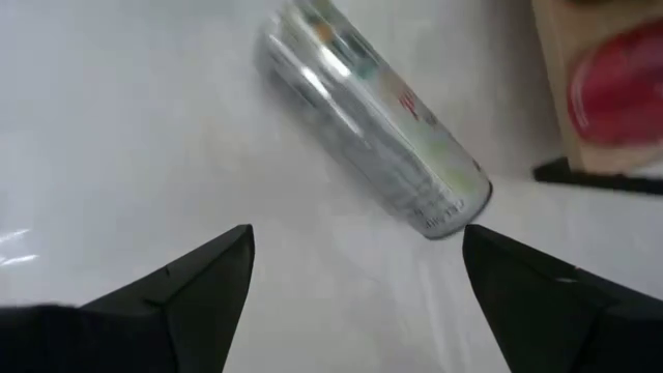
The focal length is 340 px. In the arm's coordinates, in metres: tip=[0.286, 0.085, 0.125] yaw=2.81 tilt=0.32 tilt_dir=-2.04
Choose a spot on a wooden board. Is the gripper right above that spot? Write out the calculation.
Wooden board: pixel (576, 26)
Where the gripper would land: (337, 205)
Offset right in the picture ≈ 0.140 m
Offset up in the picture ≈ 0.110 m
Picture right, in the arm's axes = (cos(yaw), sin(yaw)) = (cos(2.81), sin(2.81)) = (-0.946, 0.326)
Picture up, in the arm's axes = (-sin(yaw), cos(yaw)) = (-0.326, -0.946)
Move = offset right * picture right + offset up * picture up = 0.140 * (-0.946, 0.326) + 0.110 * (-0.326, -0.946) = (-0.168, -0.058) m
Goal = tip + move = (0.286, 0.085) + (-0.168, -0.058) = (0.118, 0.027) m
Distance to move = sqrt((-0.168)^2 + (-0.058)^2) = 0.178 m
Lined up (within 0.02 m)? 0.178 >= 0.02, so no
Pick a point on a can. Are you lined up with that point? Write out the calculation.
Can: pixel (323, 65)
Where the gripper would land: (337, 205)
Offset right in the picture ≈ -0.011 m
Offset up in the picture ≈ 0.078 m
Picture right, in the arm's axes = (cos(yaw), sin(yaw)) = (cos(2.81), sin(2.81)) = (-0.946, 0.326)
Picture up, in the arm's axes = (-sin(yaw), cos(yaw)) = (-0.326, -0.946)
Move = offset right * picture right + offset up * picture up = -0.011 * (-0.946, 0.326) + 0.078 * (-0.326, -0.946) = (-0.015, -0.077) m
Goal = tip + move = (0.286, 0.085) + (-0.015, -0.077) = (0.271, 0.008) m
Distance to move = sqrt((-0.015)^2 + (-0.077)^2) = 0.078 m
Lined up (within 0.02 m)? 0.078 >= 0.02, so no
